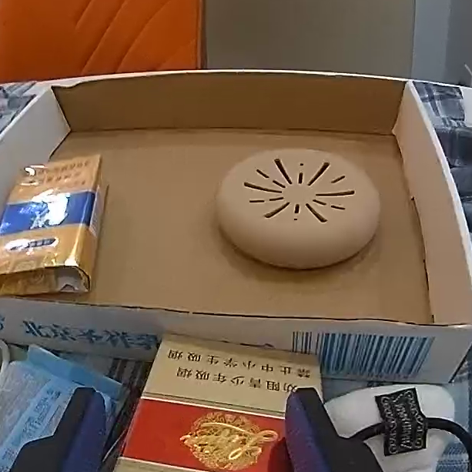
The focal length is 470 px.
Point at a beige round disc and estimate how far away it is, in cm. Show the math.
Location: (296, 212)
Edge pixels: (215, 209), (379, 209)
Apparent size = 379 - 215 = 164 px
Physical size: about 8.0 cm
Distance from the camera = focal length * physical size / apparent size = 470 * 8.0 / 164 = 22.9 cm
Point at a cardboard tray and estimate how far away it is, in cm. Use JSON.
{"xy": [450, 220], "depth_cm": 17.3}
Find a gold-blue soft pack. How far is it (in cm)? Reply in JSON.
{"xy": [50, 228], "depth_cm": 22.5}
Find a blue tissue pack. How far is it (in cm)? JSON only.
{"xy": [35, 413], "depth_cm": 14.5}
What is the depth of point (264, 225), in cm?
21.2
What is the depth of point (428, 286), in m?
0.20
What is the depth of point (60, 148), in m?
0.31
